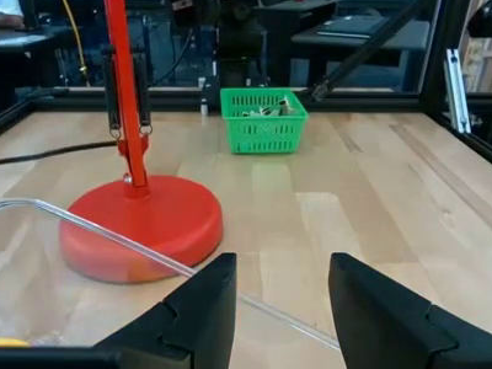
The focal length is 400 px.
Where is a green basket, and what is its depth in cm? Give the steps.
Pixel: (261, 134)
Edges: (225, 120), (305, 120)
Span in the image = 305 − 225 = 80 px
Actual span ≈ 10.7 cm
Depth = focal length × actual span / span in the image = 400 × 10.7 / 80 = 53.5 cm
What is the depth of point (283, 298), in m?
0.316
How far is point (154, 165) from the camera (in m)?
0.531
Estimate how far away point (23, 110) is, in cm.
70.8
